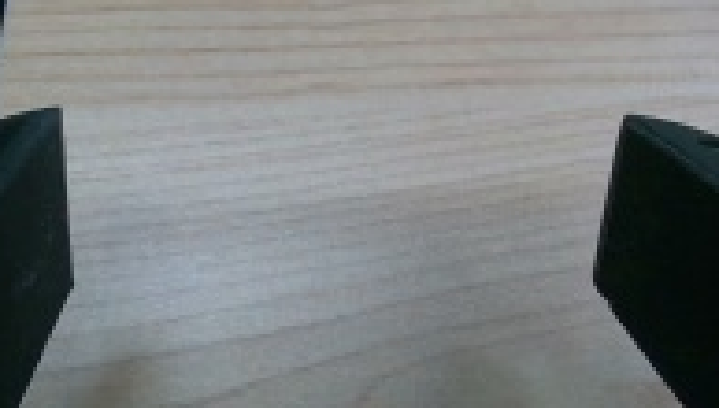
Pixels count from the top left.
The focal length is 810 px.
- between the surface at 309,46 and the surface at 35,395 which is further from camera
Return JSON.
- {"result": "surface at 309,46"}
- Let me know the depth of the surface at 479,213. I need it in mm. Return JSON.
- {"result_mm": 132}
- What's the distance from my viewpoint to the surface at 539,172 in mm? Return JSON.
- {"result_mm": 137}
